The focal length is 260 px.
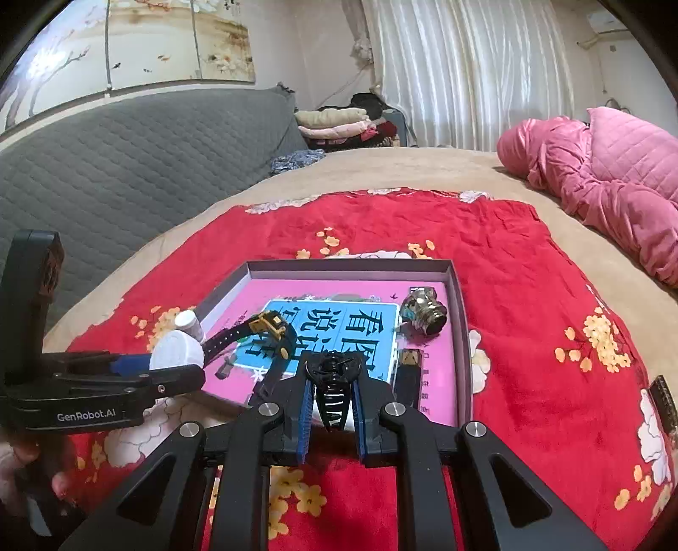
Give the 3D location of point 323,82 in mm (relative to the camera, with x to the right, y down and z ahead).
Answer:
(-119, -2177, 2100)

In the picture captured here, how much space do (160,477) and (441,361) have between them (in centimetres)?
22.4

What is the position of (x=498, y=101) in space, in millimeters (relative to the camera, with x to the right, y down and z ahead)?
(1616, -1871, 1686)

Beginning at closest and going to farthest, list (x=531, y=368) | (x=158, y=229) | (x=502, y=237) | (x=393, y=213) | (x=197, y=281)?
(x=531, y=368), (x=502, y=237), (x=197, y=281), (x=393, y=213), (x=158, y=229)

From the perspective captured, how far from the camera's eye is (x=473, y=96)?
1739 millimetres

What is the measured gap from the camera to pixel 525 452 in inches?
5.16

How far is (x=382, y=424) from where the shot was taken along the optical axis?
7.2 centimetres

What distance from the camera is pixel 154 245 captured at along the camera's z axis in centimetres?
65.7

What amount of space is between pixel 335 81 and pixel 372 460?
2994 millimetres

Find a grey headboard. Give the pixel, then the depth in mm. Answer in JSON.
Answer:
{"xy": [127, 169], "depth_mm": 581}

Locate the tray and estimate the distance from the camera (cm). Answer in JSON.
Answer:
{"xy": [352, 266], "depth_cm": 34.9}

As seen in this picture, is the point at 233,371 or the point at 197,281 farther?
the point at 197,281

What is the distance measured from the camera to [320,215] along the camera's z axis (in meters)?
0.549

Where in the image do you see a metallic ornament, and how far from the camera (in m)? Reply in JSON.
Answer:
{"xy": [423, 312], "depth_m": 0.231}

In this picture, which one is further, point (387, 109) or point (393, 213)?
point (387, 109)

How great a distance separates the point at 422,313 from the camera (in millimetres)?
231

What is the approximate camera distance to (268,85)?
153.9 centimetres

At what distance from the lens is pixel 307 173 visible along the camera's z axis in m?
1.083

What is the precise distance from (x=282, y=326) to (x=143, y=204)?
786 millimetres

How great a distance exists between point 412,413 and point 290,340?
179mm
